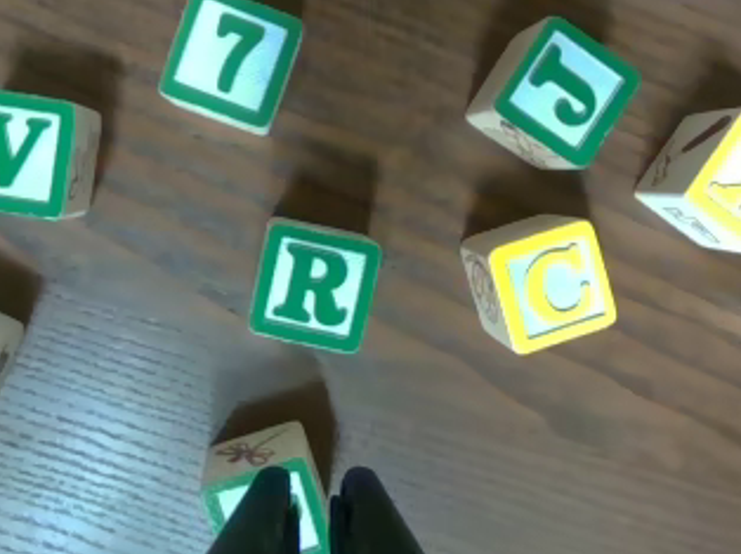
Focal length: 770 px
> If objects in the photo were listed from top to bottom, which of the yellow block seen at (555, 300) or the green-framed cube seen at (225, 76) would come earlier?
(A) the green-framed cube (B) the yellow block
A
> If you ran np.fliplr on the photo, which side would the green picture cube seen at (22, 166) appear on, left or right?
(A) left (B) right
B
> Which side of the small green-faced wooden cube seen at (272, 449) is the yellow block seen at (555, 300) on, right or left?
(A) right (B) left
A
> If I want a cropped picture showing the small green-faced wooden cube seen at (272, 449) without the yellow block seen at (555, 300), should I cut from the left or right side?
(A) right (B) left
A
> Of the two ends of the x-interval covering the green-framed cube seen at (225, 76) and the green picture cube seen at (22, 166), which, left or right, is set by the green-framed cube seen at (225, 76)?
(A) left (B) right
B
